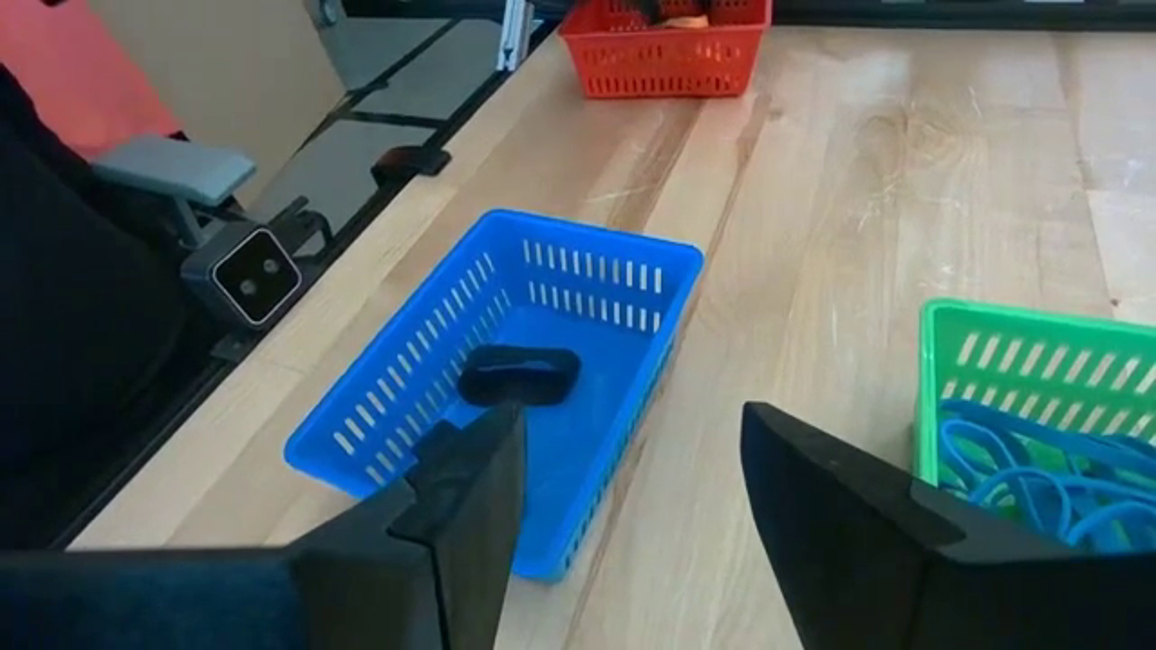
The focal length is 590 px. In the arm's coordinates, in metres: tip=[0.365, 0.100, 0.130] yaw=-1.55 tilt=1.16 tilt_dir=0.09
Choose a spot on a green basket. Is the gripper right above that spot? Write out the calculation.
Green basket: pixel (1061, 369)
Where the gripper would land: (665, 648)
Gap right in the image ≈ 0.156 m
Gap up in the image ≈ 0.077 m
Image right, in the arm's axes = (cos(yaw), sin(yaw)) = (cos(-1.55), sin(-1.55)) = (0.021, -1.000)
Image up, in the arm's axes = (-sin(yaw), cos(yaw)) = (1.000, 0.021)
Move = gap right × image right + gap up × image up = 0.156 × (0.021, -1.000) + 0.077 × (1.000, 0.021) = (0.080, -0.154) m
New position = tip + move = (0.365, 0.100) + (0.080, -0.154) = (0.445, -0.054) m
Length of the move = √(0.080² + (-0.154)²) = 0.174 m
Lined up (within 0.02 m)? 0.174 ≥ 0.02, so no
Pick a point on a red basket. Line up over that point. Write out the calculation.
Red basket: pixel (636, 60)
Where the gripper would land: (665, 648)
Gap right in the image ≈ 0.020 m, after correcting for the viewing angle (in raw pixels, the point is left of the landing spot)
Gap up in the image ≈ 0.381 m
Image right, in the arm's axes = (cos(yaw), sin(yaw)) = (cos(-1.55), sin(-1.55)) = (0.021, -1.000)
Image up, in the arm's axes = (-sin(yaw), cos(yaw)) = (1.000, 0.021)
Move = gap right × image right + gap up × image up = 0.020 × (0.021, -1.000) + 0.381 × (1.000, 0.021) = (0.381, -0.012) m
New position = tip + move = (0.365, 0.100) + (0.381, -0.012) = (0.746, 0.088) m
Length of the move = √(0.381² + (-0.012)²) = 0.381 m
Lined up to begin with (within 0.02 m)? 0.381 ≥ 0.02, so no
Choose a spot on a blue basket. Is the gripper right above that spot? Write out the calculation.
Blue basket: pixel (544, 282)
Where the gripper would land: (665, 648)
Gap right in the image ≈ -0.045 m
Gap up in the image ≈ 0.167 m
Image right, in the arm's axes = (cos(yaw), sin(yaw)) = (cos(-1.55), sin(-1.55)) = (0.021, -1.000)
Image up, in the arm's axes = (-sin(yaw), cos(yaw)) = (1.000, 0.021)
Move = gap right × image right + gap up × image up = -0.045 × (0.021, -1.000) + 0.167 × (1.000, 0.021) = (0.166, 0.049) m
New position = tip + move = (0.365, 0.100) + (0.166, 0.049) = (0.531, 0.149) m
Length of the move = √(0.166² + 0.049²) = 0.173 m
Lined up (within 0.02 m)? 0.173 ≥ 0.02, so no
